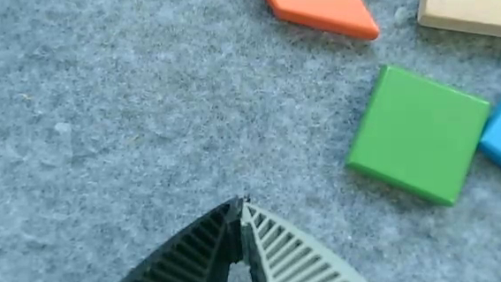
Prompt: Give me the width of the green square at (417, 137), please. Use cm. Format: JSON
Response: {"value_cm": 3.5}

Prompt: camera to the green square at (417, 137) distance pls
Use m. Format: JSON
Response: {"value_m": 0.124}

